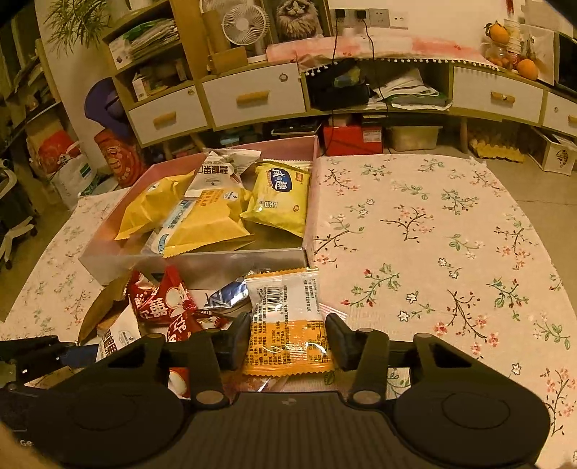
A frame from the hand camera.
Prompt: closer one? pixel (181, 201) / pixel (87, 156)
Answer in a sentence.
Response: I'd say pixel (181, 201).

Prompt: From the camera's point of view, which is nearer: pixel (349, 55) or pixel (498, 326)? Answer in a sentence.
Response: Pixel (498, 326) is in front.

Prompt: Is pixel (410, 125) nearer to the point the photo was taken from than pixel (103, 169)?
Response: Yes

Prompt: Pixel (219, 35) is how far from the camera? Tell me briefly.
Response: 754mm or so.

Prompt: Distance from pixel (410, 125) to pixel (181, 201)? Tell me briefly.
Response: Around 910mm.

